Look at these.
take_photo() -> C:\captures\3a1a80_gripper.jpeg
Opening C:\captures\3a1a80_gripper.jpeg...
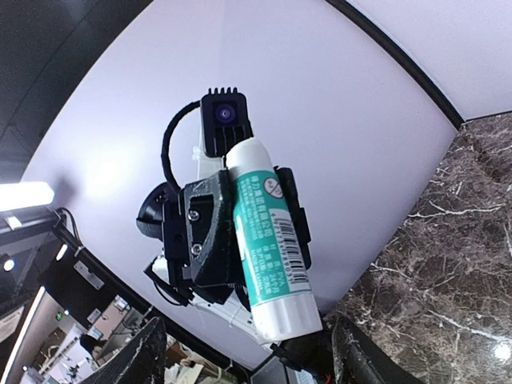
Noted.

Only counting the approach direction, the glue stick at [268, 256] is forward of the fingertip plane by 1.3 cm.
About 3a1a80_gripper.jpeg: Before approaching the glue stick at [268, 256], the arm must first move 0.6 cm to the right and 2.7 cm up.
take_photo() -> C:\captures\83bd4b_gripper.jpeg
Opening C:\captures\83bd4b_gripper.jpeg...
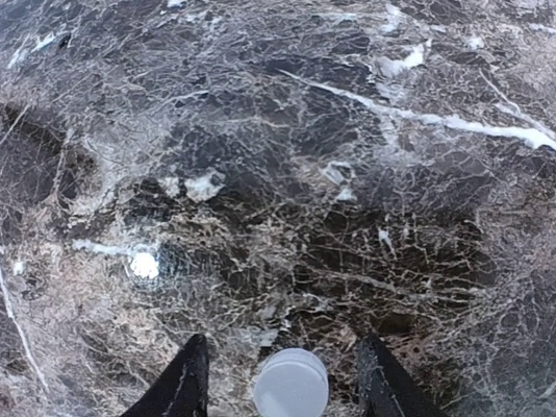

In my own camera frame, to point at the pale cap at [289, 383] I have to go down.
